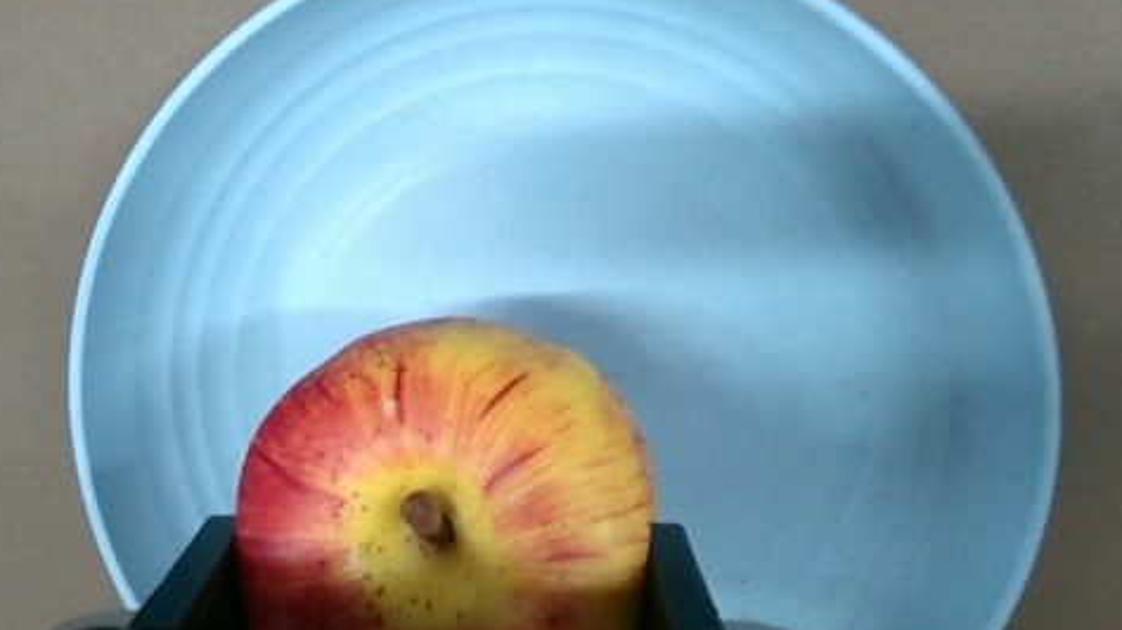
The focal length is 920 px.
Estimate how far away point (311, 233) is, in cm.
20.6
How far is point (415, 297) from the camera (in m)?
0.206
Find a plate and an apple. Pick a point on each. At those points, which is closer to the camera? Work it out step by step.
Plate: pixel (607, 138), depth ≈ 19.5 cm
Apple: pixel (450, 500), depth ≈ 13.6 cm
Depths: 13.6 < 19.5
Answer: apple
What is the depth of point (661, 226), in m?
0.197
